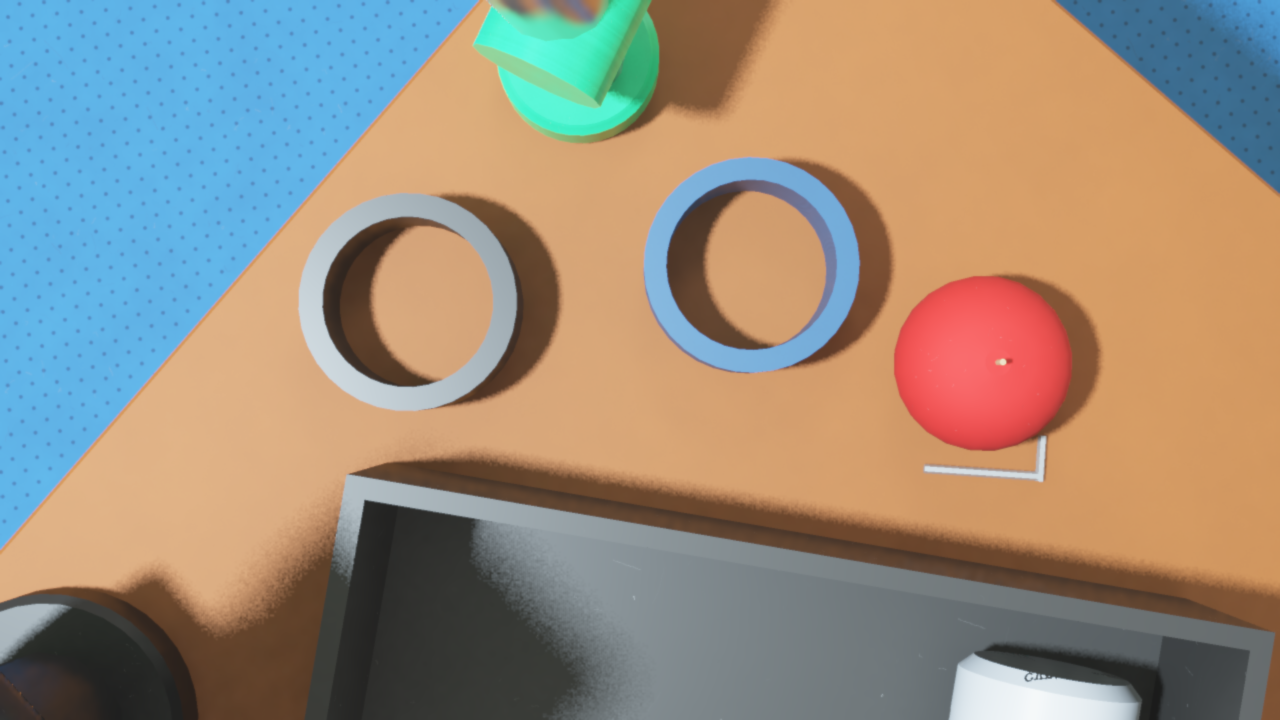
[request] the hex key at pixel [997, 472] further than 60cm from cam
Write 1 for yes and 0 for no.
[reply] 1
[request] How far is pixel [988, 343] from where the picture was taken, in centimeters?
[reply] 78
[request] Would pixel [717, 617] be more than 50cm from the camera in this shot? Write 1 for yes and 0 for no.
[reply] 1
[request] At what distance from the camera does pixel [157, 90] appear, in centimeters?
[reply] 165
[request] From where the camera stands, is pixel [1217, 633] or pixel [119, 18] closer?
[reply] pixel [1217, 633]
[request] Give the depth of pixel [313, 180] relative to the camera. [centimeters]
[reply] 165
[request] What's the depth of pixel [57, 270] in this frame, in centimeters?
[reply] 165
